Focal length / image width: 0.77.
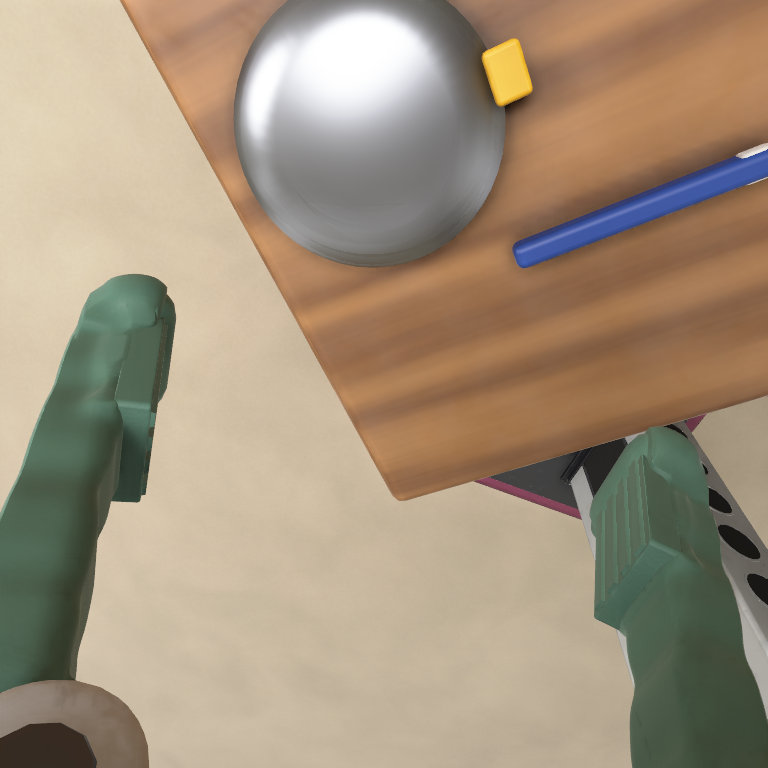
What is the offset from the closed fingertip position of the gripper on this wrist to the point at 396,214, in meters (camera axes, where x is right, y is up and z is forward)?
(0.004, 0.105, 0.217)

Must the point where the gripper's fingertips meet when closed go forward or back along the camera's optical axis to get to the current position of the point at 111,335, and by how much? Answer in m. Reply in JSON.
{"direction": "back", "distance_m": 0.029}

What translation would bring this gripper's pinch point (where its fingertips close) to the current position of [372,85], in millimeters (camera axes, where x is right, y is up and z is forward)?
(-10, 164, 183)

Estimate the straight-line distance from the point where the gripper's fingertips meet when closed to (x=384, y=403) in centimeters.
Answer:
30.7

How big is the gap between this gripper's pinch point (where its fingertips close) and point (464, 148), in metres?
0.24

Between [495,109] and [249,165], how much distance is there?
143mm

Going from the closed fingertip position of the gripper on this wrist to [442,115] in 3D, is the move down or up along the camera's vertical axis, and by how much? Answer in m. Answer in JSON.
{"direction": "up", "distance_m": 0.151}

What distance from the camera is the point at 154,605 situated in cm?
176.2

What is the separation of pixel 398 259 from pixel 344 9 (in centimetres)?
13.6

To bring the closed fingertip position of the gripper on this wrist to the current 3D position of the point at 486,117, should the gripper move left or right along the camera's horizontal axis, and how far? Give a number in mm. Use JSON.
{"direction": "right", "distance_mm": 53}

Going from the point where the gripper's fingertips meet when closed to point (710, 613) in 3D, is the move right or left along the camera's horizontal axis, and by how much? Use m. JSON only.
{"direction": "right", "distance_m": 0.047}

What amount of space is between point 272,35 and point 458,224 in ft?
0.47

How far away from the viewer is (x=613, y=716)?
6.134 feet

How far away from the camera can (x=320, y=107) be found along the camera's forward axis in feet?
1.07

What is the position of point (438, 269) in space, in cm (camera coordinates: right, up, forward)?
(3.5, 7.4, 38.8)

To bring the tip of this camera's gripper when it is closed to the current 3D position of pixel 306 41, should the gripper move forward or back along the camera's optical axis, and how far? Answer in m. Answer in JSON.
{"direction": "forward", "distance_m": 0.177}

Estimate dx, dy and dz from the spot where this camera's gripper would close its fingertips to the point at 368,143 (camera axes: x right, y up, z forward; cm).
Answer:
(-1.2, 13.9, 19.8)

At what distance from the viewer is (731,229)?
0.36 m

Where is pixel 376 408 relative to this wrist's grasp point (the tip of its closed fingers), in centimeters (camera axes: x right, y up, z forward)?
(-0.9, -1.3, 30.9)

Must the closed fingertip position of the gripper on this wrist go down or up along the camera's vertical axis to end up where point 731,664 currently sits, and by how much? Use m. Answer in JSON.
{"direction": "down", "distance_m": 0.035}
